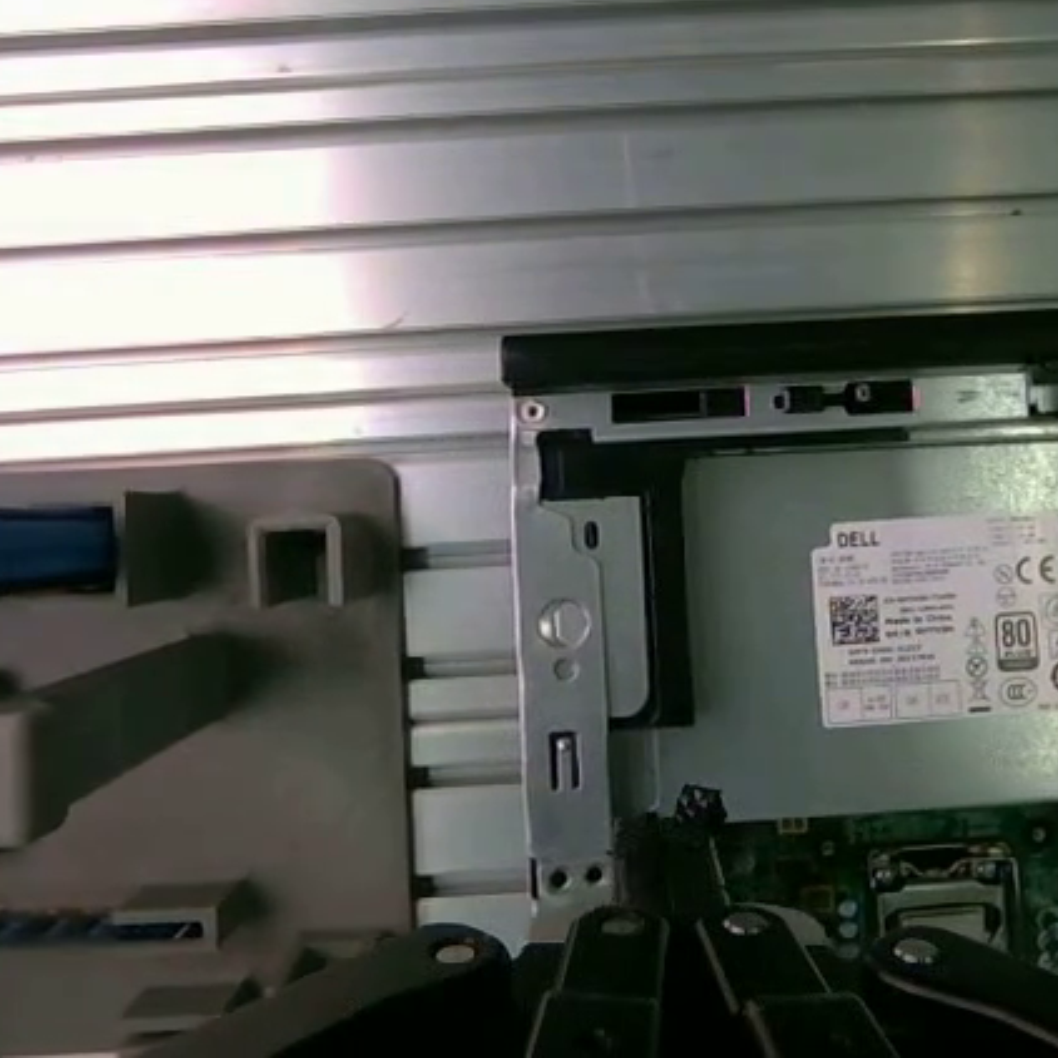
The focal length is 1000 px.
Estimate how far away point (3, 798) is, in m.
0.216
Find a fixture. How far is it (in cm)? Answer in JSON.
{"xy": [106, 733], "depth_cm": 26.2}
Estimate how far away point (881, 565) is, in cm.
20.7
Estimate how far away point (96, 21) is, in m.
0.367
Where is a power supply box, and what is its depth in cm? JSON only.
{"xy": [956, 610], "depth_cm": 20.7}
